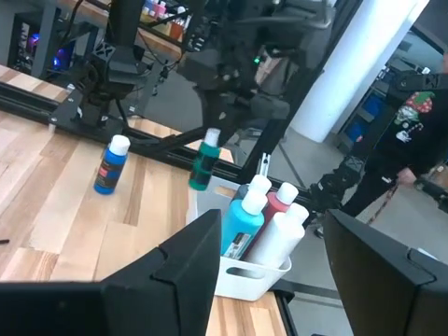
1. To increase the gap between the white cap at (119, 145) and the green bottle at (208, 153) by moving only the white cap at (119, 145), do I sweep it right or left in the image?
Left.
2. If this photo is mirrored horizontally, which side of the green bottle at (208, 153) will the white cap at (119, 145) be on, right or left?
Right.
